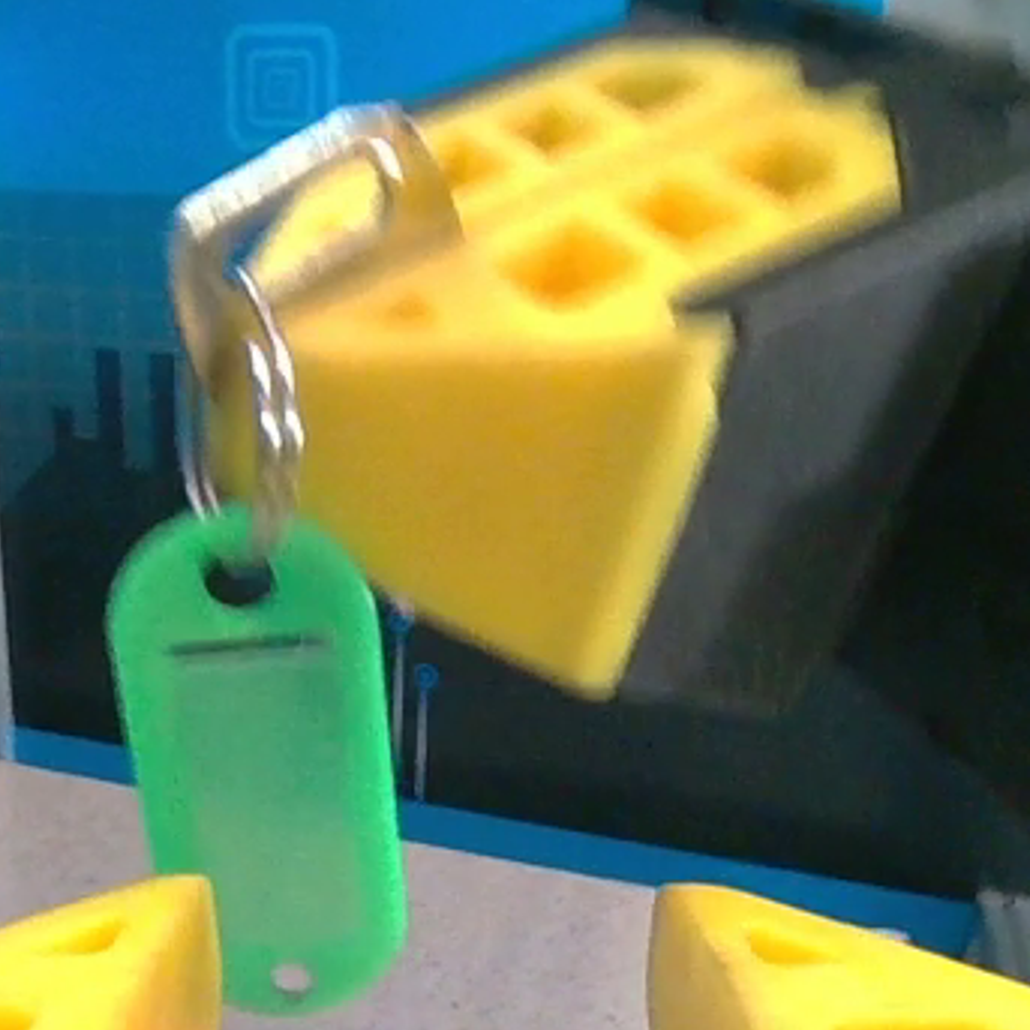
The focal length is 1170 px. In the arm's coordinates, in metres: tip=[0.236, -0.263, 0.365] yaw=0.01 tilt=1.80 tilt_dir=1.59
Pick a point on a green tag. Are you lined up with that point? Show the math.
Green tag: pixel (250, 677)
Where the gripper would land if it went straight down: (430, 947)
Offset right in the image: about -0.015 m
Offset up in the image: about 0.005 m
Image right, in the arm's axes = (cos(yaw), sin(yaw)) = (cos(0.01), sin(0.01)) = (1.000, 0.010)
Image up, in the arm's axes = (-sin(yaw), cos(yaw)) = (-0.010, 1.000)
Move = offset right * image right + offset up * image up = -0.015 * (1.000, 0.010) + 0.005 * (-0.010, 1.000) = (-0.015, 0.005) m
New position = tip + move = (0.236, -0.263) + (-0.015, 0.005) = (0.221, -0.258) m
Distance to move = sqrt((-0.015)^2 + 0.005^2) = 0.016 m
Lined up (within 0.02 m)? 0.016 < 0.02, so yes
